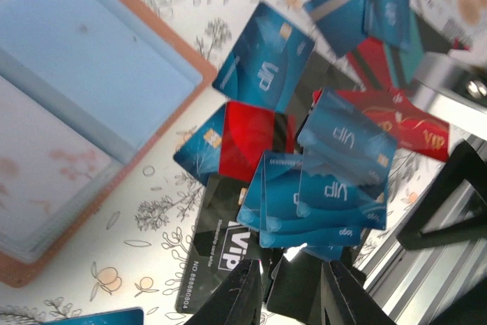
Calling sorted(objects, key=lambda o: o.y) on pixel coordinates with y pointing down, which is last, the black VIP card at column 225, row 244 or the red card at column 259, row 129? the black VIP card
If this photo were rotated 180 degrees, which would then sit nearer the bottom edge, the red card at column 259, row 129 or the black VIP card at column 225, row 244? the red card
